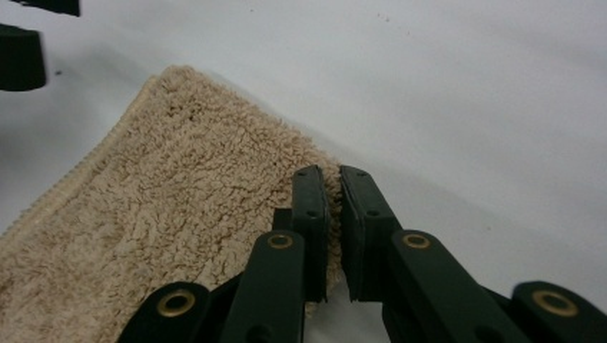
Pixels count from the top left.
the surface at (x=523, y=222) z distance from camera: 0.108 metres
d(the surface at (x=287, y=169), the surface at (x=244, y=170)): 0.016 metres
line length the surface at (x=342, y=46) to the surface at (x=350, y=93): 0.031 metres
